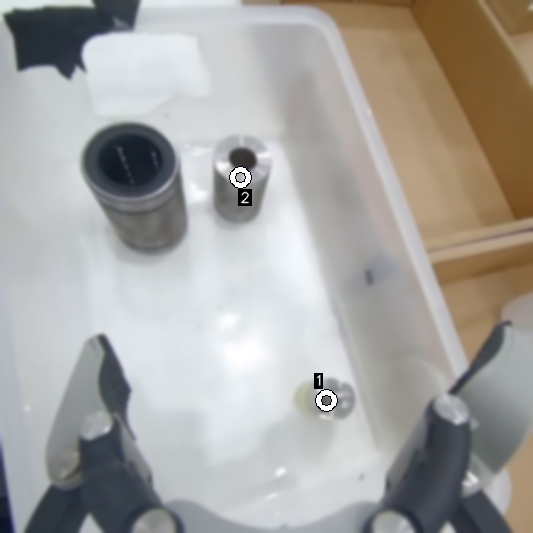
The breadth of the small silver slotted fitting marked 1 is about 2.5 centimeters.
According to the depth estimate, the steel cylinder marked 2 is 20.6 centimeters from the camera.
